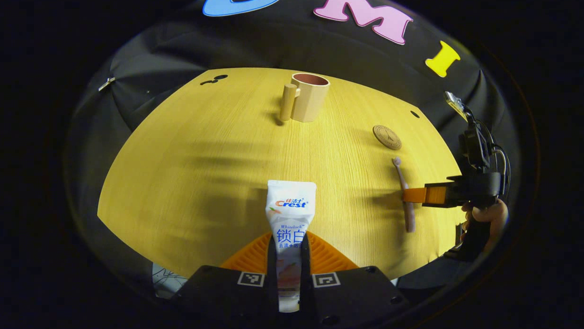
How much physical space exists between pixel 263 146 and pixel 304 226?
16.4 cm

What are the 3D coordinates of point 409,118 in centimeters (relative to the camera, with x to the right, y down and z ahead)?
(44.8, -20.2, 42.7)

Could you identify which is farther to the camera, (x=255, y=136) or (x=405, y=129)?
(x=405, y=129)

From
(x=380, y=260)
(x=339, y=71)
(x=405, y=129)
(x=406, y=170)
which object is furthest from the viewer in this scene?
(x=339, y=71)

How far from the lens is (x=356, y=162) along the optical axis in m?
0.25

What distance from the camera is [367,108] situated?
0.39 m

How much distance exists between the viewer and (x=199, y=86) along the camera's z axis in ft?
1.15

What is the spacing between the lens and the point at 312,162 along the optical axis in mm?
239

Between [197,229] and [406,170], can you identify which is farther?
[406,170]

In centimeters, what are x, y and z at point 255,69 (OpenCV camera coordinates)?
(-13.4, -39.9, 44.6)

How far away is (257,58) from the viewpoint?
1.400 feet

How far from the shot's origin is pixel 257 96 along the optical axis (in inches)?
13.24

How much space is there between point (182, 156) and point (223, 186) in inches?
4.17

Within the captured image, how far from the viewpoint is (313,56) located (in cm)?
40.9

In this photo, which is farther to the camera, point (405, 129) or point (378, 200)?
point (405, 129)

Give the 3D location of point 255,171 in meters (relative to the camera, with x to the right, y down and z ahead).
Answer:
(-0.053, 0.011, 0.216)

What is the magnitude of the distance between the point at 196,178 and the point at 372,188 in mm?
281

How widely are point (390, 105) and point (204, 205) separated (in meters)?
0.65

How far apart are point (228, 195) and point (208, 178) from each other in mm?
45

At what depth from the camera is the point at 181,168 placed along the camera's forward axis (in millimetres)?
201

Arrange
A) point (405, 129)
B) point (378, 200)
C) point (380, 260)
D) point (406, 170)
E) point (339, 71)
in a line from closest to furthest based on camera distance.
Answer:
point (380, 260) < point (378, 200) < point (406, 170) < point (405, 129) < point (339, 71)

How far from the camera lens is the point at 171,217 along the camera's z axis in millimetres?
154

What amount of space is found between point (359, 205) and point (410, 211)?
118 millimetres
